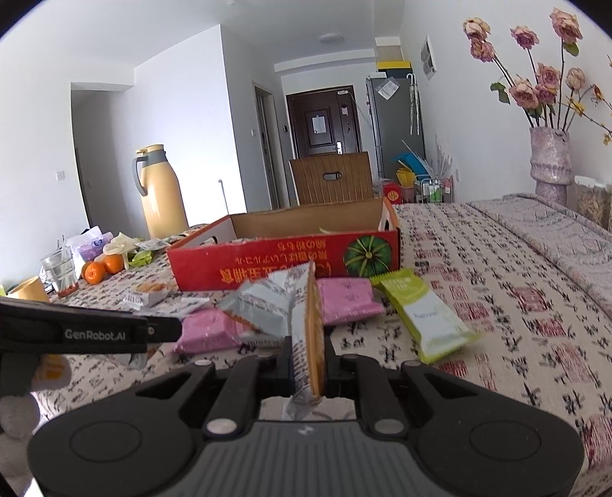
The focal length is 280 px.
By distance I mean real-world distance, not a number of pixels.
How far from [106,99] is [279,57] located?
2736mm

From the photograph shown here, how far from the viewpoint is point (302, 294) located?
0.381ft

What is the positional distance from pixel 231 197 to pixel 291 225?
8.683 feet

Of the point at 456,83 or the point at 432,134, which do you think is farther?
the point at 432,134

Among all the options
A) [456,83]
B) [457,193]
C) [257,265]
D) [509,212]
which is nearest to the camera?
[257,265]

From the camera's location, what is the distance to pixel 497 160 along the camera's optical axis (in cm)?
107.1

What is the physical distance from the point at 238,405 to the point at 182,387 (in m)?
0.02

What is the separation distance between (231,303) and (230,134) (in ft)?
9.79

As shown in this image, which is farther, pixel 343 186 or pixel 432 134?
pixel 432 134

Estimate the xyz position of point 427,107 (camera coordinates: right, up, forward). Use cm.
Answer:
(117.7, 165.7, 225.6)

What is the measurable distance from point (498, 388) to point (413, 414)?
0.15 meters

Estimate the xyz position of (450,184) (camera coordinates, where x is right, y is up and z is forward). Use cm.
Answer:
(110.5, 70.9, 191.3)

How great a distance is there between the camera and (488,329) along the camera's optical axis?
8.86 inches

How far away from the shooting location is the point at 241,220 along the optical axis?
587 millimetres

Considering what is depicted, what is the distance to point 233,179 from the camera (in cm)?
288.9

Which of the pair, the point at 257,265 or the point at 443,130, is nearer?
the point at 257,265

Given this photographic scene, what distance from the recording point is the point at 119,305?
40.2 centimetres

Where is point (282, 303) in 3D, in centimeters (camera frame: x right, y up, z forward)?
(-2.2, -2.4, 25.0)

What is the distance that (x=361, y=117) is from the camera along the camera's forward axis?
4235 millimetres

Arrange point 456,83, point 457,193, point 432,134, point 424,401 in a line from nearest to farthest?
point 424,401 < point 456,83 < point 457,193 < point 432,134

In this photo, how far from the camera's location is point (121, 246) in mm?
604

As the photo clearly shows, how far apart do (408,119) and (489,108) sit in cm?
192.2

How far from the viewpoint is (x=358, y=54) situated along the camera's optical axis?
3.49 m
